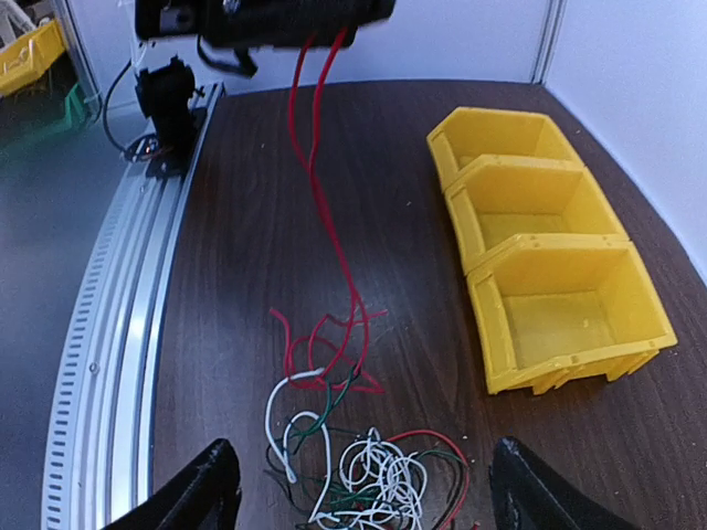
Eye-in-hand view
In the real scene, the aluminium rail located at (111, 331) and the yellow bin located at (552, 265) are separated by 459 millimetres, point to point.
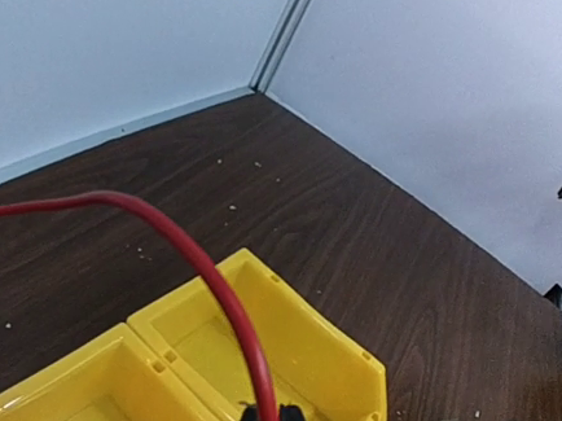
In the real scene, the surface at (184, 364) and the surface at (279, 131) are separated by 511 millimetres, point to point.
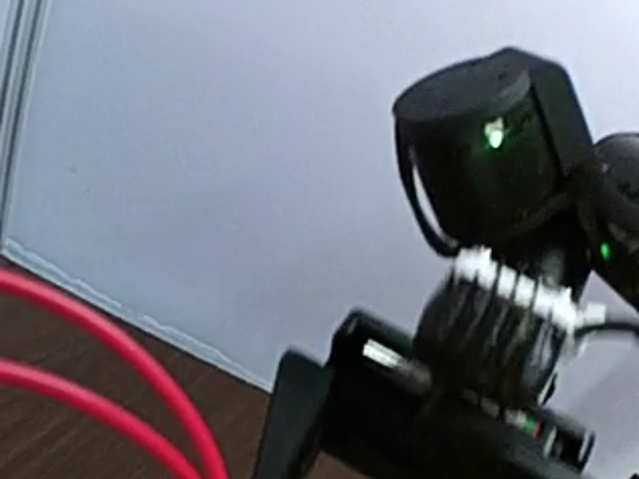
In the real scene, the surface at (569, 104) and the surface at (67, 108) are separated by 614 millimetres, point to point.
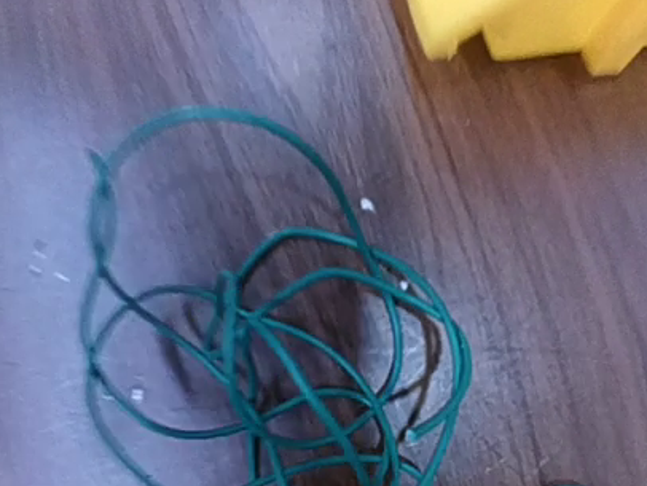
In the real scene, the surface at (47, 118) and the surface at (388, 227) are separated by 102 millimetres, point to point.
